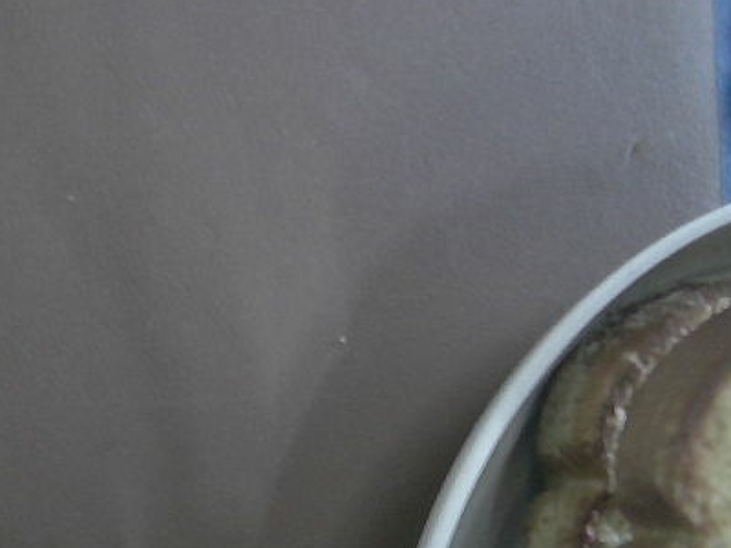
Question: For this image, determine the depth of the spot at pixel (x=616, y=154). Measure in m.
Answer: 0.180 metres

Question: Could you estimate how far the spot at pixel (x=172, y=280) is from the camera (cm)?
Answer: 14.6 centimetres

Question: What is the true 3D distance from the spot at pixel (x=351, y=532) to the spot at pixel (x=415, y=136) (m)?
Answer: 0.076 metres

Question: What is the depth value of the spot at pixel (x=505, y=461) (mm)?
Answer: 159 millimetres

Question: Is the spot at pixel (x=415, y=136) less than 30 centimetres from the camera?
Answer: yes

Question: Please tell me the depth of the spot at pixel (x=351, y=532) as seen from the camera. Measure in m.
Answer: 0.157 metres

